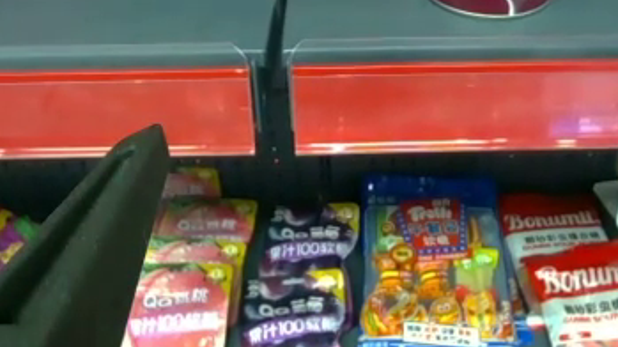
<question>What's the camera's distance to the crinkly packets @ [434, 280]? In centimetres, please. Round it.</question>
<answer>62 centimetres</answer>
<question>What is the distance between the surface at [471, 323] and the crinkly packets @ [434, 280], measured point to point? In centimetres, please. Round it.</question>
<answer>6 centimetres</answer>
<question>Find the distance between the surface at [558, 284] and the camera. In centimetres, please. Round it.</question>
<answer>60 centimetres</answer>
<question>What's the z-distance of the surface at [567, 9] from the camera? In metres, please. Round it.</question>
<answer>0.28 metres</answer>
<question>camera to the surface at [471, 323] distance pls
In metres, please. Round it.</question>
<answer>0.58 metres</answer>
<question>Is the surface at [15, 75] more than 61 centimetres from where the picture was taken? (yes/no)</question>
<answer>no</answer>
